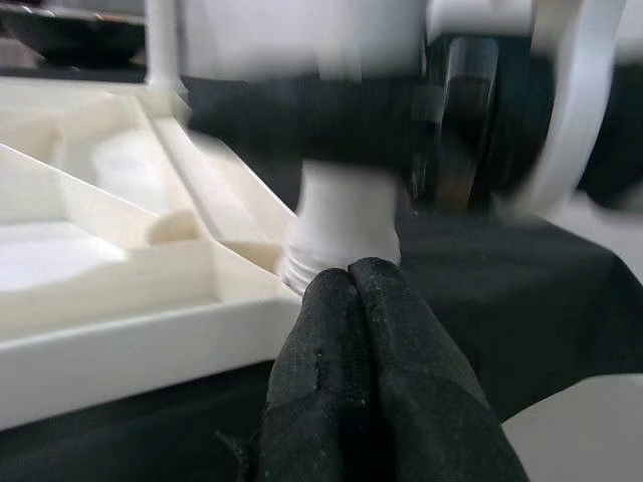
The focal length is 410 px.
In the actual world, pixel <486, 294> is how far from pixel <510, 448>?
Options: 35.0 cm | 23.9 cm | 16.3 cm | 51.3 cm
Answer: 23.9 cm
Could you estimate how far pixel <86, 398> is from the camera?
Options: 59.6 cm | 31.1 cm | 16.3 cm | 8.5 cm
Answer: 16.3 cm
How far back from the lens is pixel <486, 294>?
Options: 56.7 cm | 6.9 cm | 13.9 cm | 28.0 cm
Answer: 28.0 cm
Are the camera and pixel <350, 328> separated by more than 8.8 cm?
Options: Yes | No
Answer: No
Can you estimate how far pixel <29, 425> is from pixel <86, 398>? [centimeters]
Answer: 2.0 cm
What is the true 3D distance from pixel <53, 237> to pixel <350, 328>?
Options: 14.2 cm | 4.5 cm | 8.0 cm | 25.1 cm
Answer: 25.1 cm
